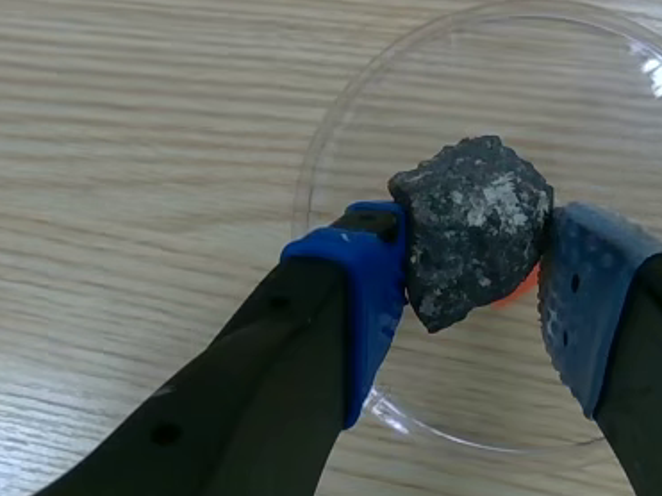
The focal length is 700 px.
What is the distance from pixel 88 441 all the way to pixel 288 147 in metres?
0.081

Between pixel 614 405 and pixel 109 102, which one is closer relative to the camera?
pixel 614 405

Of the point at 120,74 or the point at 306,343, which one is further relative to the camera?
the point at 120,74

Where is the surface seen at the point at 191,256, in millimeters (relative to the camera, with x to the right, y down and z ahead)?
(-30, 2, 156)

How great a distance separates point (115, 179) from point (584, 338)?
10.4cm

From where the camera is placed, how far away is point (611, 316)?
10.8cm

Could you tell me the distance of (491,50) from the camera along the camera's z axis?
0.139 metres

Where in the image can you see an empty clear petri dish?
(632,143)

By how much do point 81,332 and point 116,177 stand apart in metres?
0.036

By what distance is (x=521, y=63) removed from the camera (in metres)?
0.138

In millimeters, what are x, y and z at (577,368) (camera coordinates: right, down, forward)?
(44, 22, 122)

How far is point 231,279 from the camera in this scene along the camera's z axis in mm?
155

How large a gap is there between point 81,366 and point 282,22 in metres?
0.088

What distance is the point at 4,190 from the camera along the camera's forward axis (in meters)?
0.164

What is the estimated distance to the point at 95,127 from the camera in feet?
0.519

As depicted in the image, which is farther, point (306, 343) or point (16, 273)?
point (16, 273)

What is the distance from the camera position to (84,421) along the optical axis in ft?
0.540

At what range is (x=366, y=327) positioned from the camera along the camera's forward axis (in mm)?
119
